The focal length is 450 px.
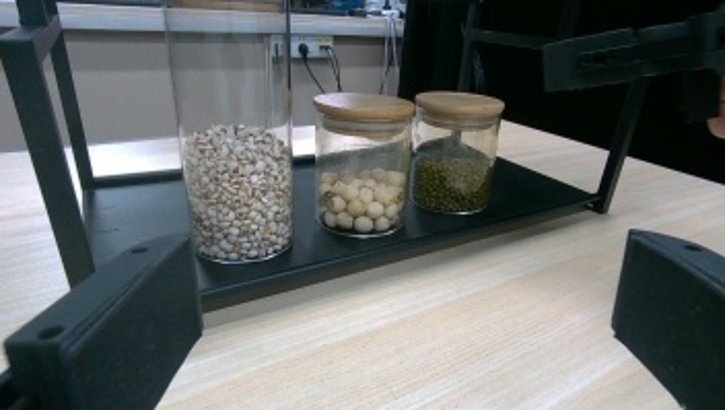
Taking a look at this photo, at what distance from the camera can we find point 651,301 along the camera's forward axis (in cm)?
8.3

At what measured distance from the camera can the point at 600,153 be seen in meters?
0.643

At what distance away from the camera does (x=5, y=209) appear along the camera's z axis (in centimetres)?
35.6

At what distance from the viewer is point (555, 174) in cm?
53.3

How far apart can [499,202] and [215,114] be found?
26.9 centimetres

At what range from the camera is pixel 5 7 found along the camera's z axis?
145.7cm

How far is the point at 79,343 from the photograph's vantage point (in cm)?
5.8

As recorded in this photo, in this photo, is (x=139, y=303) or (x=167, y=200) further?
(x=167, y=200)

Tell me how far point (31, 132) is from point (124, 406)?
15.3 centimetres

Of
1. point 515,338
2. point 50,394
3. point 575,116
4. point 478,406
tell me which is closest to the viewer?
point 50,394

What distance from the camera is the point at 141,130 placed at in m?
1.790

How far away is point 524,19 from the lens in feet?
3.535

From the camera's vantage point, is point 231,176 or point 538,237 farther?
point 538,237

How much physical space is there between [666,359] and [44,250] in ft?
1.142

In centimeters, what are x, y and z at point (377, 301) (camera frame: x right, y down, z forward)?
(0.9, 5.8, 26.8)

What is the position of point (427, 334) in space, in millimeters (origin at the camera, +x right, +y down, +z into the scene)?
(36, 71, 242)

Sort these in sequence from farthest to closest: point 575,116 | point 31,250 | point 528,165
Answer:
point 575,116 → point 528,165 → point 31,250

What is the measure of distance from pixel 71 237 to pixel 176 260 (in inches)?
5.85

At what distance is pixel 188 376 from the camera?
203 millimetres

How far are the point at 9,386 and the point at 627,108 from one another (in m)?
0.423

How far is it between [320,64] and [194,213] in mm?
1923

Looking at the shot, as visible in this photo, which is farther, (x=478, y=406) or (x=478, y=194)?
(x=478, y=194)

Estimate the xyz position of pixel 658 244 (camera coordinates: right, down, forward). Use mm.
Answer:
(56, 7, 83)
